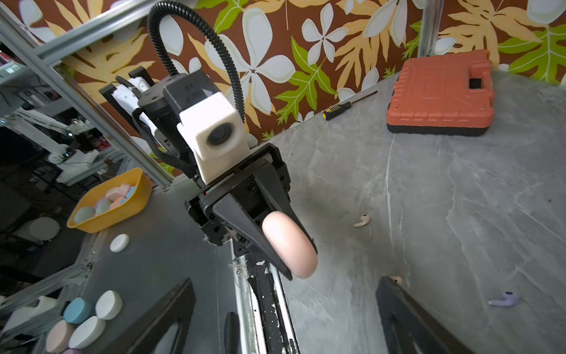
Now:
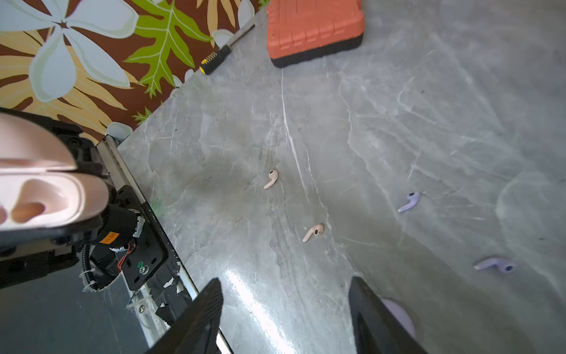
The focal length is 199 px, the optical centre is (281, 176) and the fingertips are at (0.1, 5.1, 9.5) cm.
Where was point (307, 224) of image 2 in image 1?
[386, 272]
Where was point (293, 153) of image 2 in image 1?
[387, 207]
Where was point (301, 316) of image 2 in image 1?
[362, 344]
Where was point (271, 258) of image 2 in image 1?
[346, 284]
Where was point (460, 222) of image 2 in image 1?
out of view
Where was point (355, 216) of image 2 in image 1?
[438, 286]
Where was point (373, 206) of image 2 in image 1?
[460, 286]
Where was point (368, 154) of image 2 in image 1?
[466, 237]
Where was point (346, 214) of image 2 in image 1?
[428, 280]
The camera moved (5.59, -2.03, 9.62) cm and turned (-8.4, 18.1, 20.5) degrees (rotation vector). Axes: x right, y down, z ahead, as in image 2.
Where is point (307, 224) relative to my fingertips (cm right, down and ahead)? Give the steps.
Same point in image 1: (386, 272)
Lens distortion: small, but non-square pixels can throw off triangulation
Estimated depth ≈ 28.7 cm
Right of the camera ≈ 3.7 cm
Down from the camera ≈ 6.5 cm
From the fingertips = (right, down, depth) - fingertips = (3.7, 6.5, 28.7) - (0.1, 5.1, 9.5) = (3.6, 1.4, 19.2) cm
If I closed now, would that point be between the fingertips? no
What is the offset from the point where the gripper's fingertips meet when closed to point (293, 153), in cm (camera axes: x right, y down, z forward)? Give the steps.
Same point in image 1: (387, 207)
Lens distortion: small
With the camera's turn undone = (387, 207) rotated by (8.4, -18.1, -20.5) degrees = (316, 152)
Disparity in x = 316 - 293 = 23 px
Pixels from centre = 316 - 281 = 35 px
Depth = (focal length × move right - pixels from centre × move ahead) / disparity = (199 × 5.59 - 35 × 9.62) / 23 = (1112.41 - 336.7) / 23 = 775.71 / 23 = 33.7 cm
Right of the camera ≈ 2.0 cm
Down from the camera ≈ -3.5 cm
From the fingertips = (right, down, depth) - fingertips = (2.0, -3.5, 33.7) - (0.1, 5.1, 9.5) = (1.9, -8.6, 24.2) cm
If I closed now, would that point be between the fingertips? no
